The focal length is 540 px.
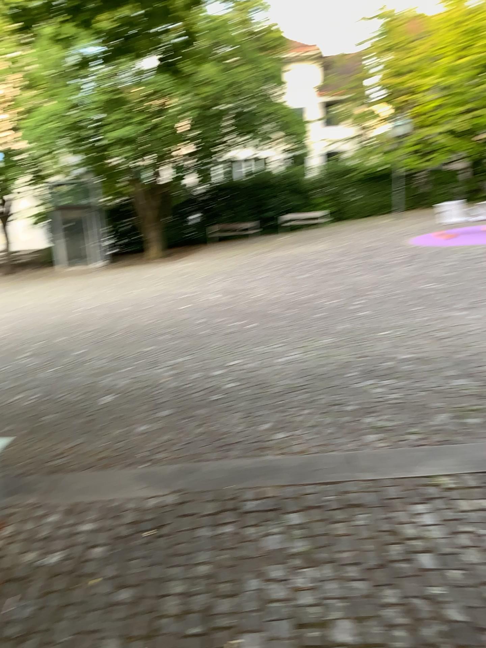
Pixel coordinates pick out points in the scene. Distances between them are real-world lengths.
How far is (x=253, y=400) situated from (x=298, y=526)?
2157 mm

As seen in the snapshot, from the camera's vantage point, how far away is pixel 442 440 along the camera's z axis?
11.1ft

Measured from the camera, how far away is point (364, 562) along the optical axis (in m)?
2.25

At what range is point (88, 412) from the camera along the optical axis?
4852 mm

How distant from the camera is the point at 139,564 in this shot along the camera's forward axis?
2371 millimetres

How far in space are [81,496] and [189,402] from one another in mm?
1829

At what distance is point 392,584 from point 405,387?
2.48 m

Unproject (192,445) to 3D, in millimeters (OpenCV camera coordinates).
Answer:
(-371, 887, 3879)

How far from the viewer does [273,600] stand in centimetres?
208

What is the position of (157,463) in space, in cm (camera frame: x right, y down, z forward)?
(-58, 94, 359)

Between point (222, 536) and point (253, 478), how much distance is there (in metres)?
0.54

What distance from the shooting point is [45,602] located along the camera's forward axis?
2189 mm

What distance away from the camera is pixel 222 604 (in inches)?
82.0

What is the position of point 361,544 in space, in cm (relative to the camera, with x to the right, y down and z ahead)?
(52, 97, 236)

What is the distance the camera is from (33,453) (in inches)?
159

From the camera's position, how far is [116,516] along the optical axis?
109 inches

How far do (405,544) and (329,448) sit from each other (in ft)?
4.01
